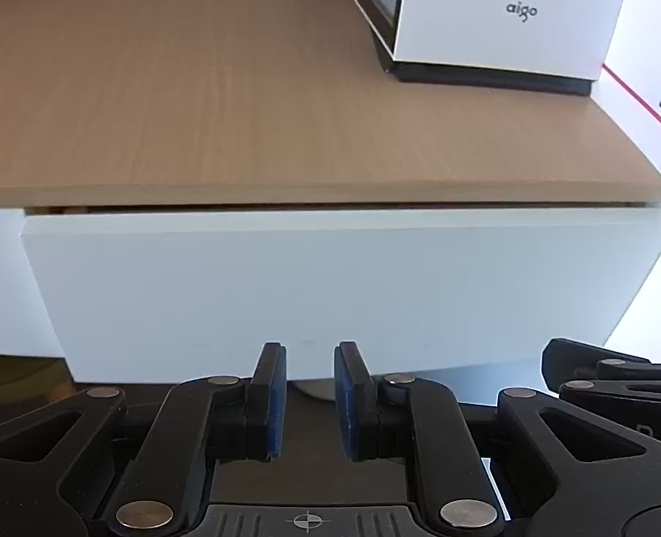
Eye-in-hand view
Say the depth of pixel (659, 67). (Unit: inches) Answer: 14 inches
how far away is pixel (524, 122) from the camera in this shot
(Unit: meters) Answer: 0.41 meters
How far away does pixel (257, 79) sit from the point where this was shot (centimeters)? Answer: 42 centimeters
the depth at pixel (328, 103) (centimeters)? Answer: 40 centimeters
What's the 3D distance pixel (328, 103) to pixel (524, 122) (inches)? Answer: 6 inches
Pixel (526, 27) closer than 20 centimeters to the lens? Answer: No
